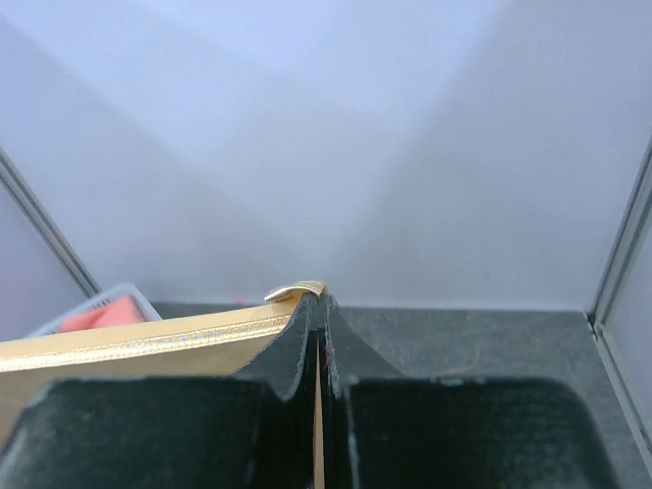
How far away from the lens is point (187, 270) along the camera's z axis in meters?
0.95

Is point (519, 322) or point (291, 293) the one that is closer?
point (291, 293)

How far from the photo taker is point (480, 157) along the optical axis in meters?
0.65

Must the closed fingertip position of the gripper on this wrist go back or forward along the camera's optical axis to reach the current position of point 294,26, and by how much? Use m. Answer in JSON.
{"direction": "forward", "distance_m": 0.431}

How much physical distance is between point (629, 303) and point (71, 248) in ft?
3.94

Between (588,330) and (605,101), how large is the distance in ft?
1.39

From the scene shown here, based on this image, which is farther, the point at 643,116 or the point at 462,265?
the point at 462,265

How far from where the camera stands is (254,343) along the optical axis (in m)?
0.16

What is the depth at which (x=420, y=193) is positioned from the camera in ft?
2.33

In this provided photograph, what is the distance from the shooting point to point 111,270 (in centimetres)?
100.7

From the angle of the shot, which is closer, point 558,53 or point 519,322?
point 558,53

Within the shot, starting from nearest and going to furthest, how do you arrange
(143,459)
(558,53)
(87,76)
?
(143,459) → (558,53) → (87,76)

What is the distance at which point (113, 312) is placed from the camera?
87.0cm

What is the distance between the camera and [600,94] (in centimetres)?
55.8

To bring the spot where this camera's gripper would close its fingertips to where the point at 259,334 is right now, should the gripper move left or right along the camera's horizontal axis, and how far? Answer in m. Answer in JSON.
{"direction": "left", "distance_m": 0.024}

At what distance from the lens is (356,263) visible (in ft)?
2.75

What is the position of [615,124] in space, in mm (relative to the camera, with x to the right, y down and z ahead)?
(428, -177, 578)

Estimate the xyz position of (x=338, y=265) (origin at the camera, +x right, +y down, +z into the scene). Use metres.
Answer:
(0.031, 0.042, 0.850)

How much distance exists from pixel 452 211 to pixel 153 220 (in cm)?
62.7

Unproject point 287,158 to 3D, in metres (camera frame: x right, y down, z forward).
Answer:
(-0.065, -0.157, 0.717)

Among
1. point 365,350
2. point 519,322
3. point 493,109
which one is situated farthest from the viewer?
point 519,322

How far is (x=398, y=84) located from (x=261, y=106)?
228 millimetres

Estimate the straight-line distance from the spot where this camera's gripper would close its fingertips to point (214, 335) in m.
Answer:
0.05

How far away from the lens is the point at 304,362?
0.279 feet

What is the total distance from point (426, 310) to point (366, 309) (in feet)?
0.43

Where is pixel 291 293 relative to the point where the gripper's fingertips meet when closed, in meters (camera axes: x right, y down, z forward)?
(-0.011, -0.002, 0.005)

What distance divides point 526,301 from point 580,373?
0.17 m
